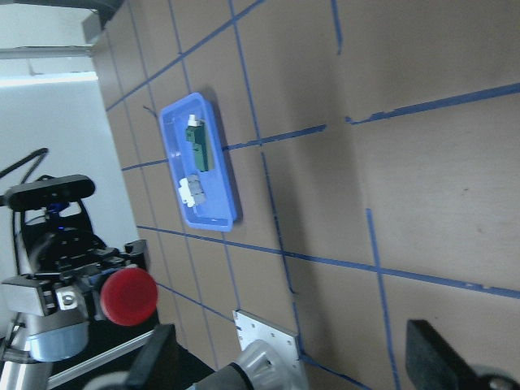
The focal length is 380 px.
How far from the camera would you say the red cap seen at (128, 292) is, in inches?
13.4 in

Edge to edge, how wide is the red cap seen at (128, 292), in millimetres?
48 mm

